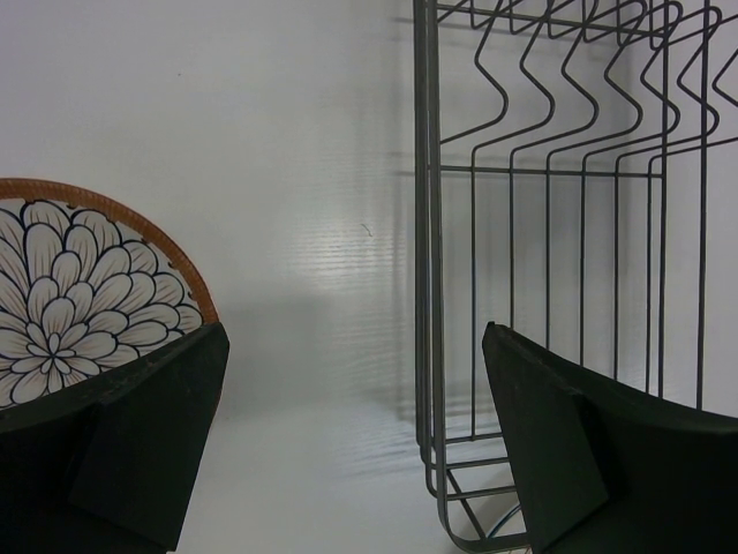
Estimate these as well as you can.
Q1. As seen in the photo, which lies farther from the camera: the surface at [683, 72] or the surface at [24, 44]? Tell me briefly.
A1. the surface at [683, 72]

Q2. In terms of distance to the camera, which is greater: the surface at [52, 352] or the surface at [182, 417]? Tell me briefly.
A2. The surface at [52, 352].

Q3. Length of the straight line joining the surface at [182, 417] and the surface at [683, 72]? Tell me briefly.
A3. Looks like 45.4 cm.

